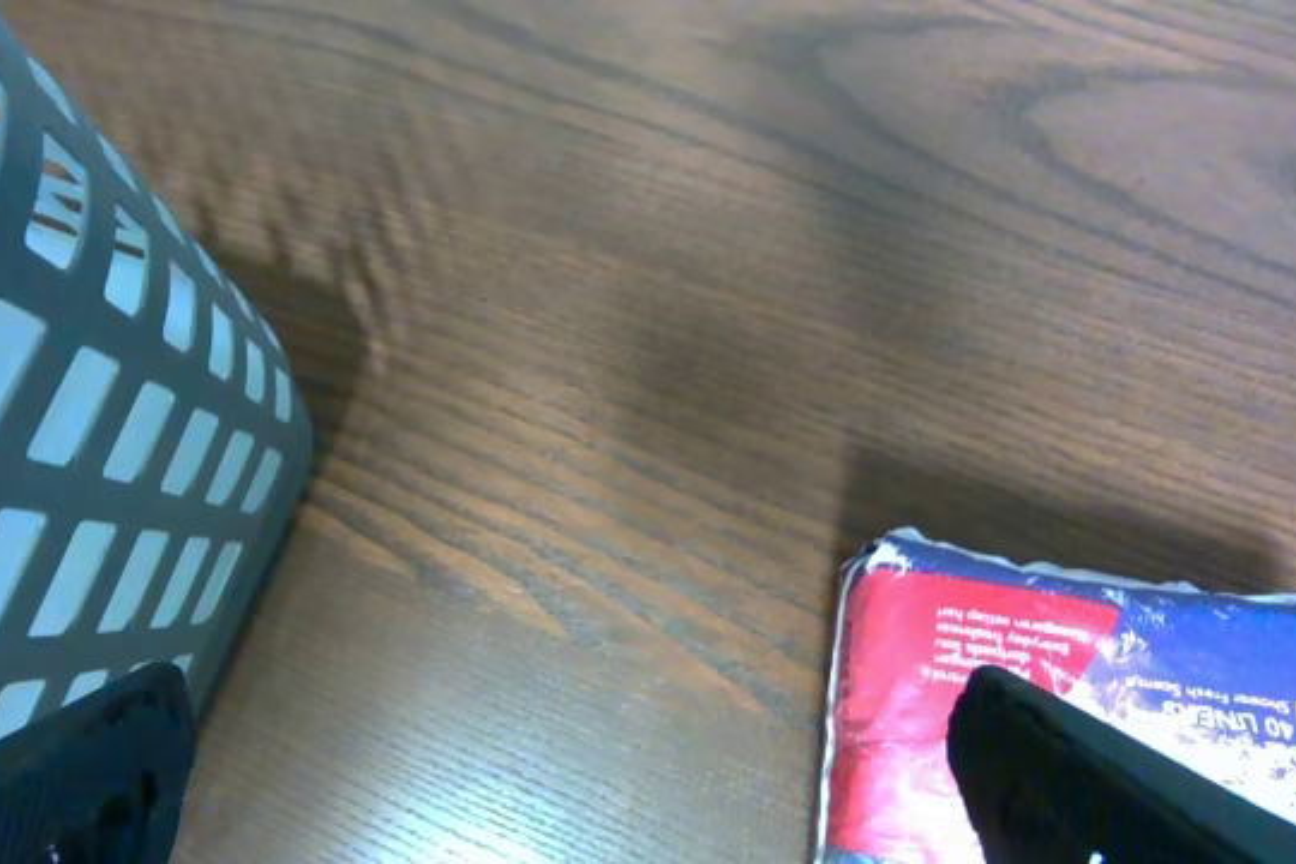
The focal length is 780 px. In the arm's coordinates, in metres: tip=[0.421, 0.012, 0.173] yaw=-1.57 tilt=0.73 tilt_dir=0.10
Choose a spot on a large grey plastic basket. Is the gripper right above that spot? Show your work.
Large grey plastic basket: pixel (54, 433)
Where the gripper would land: (609, 670)
Error right in the image ≈ -0.103 m
Error up in the image ≈ 0.046 m
Image right, in the arm's axes = (cos(yaw), sin(yaw)) = (cos(-1.57), sin(-1.57)) = (0.001, -1.000)
Image up, in the arm's axes = (-sin(yaw), cos(yaw)) = (1.000, 0.001)
Move = error right · image right + error up · image up = -0.103 · (0.001, -1.000) + 0.046 · (1.000, 0.001) = (0.046, 0.103) m
Target = tip + move = (0.421, 0.012) + (0.046, 0.103) = (0.467, 0.115) m
Length of the move = √(0.046² + 0.103²) = 0.113 m
Lined up (within 0.02 m)? 0.113 ≥ 0.02, so no
